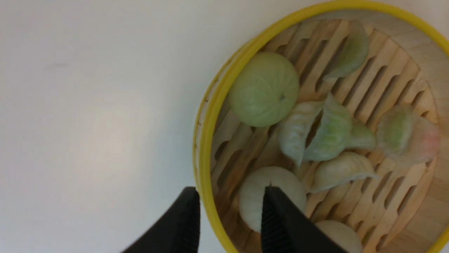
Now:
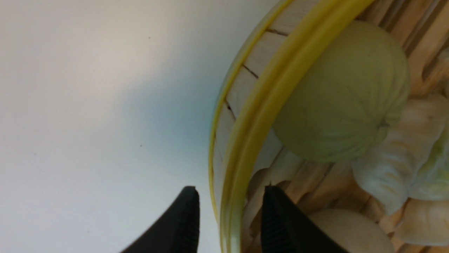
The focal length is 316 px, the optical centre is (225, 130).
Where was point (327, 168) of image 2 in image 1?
[264, 142]
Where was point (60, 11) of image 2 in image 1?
[116, 46]
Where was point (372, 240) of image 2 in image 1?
[289, 178]
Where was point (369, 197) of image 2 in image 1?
[292, 165]
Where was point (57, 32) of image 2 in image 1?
[112, 57]
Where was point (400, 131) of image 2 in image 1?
[300, 114]
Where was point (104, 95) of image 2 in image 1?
[132, 95]
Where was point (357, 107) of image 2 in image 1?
[268, 87]
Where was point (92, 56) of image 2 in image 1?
[129, 72]
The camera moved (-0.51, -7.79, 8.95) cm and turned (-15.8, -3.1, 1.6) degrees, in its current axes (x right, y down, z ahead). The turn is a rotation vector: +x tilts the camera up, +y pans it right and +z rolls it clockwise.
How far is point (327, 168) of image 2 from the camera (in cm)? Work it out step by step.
Same point in image 1: (264, 142)
Lens distortion: small
Corrected for the turn = (264, 142) rotated by (15.8, 3.1, -1.6) degrees = (282, 52)
Shift in y = 52 − 168 = -116 px
Pixels from centre = 52 − 130 = -78 px
Depth = (focal length × move down − pixels from centre × move ahead) ÷ shift = (316 × (-7.79) − (-78) × 8.95) ÷ (-116) = (-2461.64 − (-698.1)) ÷ (-116) = -1763.54 ÷ (-116) = 15.2 cm
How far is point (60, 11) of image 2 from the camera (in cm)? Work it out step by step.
Same point in image 1: (116, 46)
Lens distortion: small
Corrected for the turn = (116, 46) rotated by (15.8, 3.1, -1.6) degrees = (119, -51)
Shift in y = -51 − 11 = -62 px
Pixels from centre = -51 − 130 = -181 px
Depth = (focal length × move down − pixels from centre × move ahead) ÷ shift = (316 × (-7.79) − (-181) × 8.95) ÷ (-62) = (-2461.64 − (-1619.95)) ÷ (-62) = -841.69 ÷ (-62) = 13.6 cm
